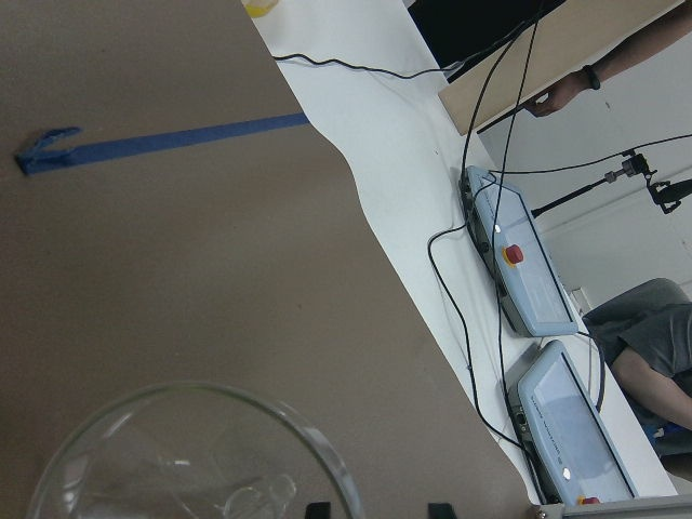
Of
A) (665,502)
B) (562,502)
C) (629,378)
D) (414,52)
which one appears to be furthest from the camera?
(629,378)

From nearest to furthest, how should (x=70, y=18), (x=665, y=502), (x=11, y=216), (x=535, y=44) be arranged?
(x=11, y=216), (x=70, y=18), (x=665, y=502), (x=535, y=44)

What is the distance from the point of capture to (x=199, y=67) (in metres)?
0.33

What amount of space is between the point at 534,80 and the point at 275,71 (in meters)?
0.60

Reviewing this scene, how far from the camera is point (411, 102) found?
837 millimetres

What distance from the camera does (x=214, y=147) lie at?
308 millimetres

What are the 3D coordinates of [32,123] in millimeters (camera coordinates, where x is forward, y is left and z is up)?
(230, 144, 64)

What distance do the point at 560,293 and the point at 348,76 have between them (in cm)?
53.1

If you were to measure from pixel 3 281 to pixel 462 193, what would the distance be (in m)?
0.72

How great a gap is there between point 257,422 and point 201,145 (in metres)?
0.16

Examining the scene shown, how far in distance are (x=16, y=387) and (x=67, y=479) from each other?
3.9cm

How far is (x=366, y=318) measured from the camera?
349 mm

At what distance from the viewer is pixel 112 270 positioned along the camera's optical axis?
0.755ft

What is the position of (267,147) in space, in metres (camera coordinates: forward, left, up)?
(0.345, 0.054, 0.078)

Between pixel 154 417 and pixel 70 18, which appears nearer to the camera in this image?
pixel 154 417

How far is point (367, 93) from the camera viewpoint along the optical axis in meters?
0.73

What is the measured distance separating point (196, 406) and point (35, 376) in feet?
0.23

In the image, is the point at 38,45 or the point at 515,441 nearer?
the point at 38,45

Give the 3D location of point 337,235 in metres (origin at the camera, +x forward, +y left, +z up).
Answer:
(0.362, 0.006, 0.019)

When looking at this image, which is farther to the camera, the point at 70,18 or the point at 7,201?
the point at 70,18

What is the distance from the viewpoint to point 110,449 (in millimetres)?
201

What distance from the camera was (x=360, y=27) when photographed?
2.649 ft

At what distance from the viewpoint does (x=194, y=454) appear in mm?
225
